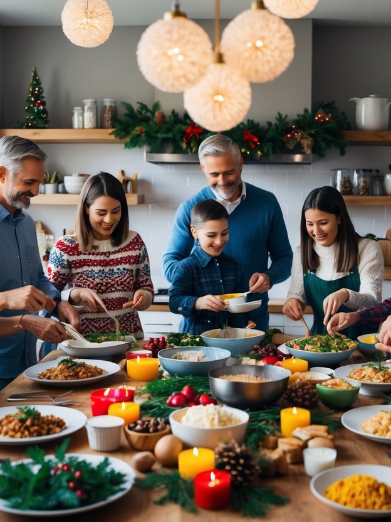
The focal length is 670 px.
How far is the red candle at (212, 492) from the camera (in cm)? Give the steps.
Opposite edges: (213, 468), (213, 510)
Physical size: about 8.3 cm
Size in the image = 510 - 468 = 42 px
Distance from the camera = focal length * physical size / size in the image = 670 * 8.3 / 42 = 132.4 cm
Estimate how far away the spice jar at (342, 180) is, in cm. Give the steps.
Opposite edges: (343, 168), (343, 195)
Physical size: about 20.4 cm
Size in the image = 195 - 168 = 27 px
Distance from the camera = focal length * physical size / size in the image = 670 * 20.4 / 27 = 506.2 cm
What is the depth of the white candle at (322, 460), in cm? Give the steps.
Opposite edges: (303, 462), (335, 462)
Physical size: about 7.2 cm
Size in the image = 335 - 303 = 32 px
Distance from the camera = focal length * physical size / size in the image = 670 * 7.2 / 32 = 150.8 cm
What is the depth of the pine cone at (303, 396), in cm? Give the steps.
Opposite edges: (283, 397), (318, 397)
Physical size: about 9.8 cm
Size in the image = 318 - 283 = 35 px
Distance from the camera = focal length * physical size / size in the image = 670 * 9.8 / 35 = 187.6 cm
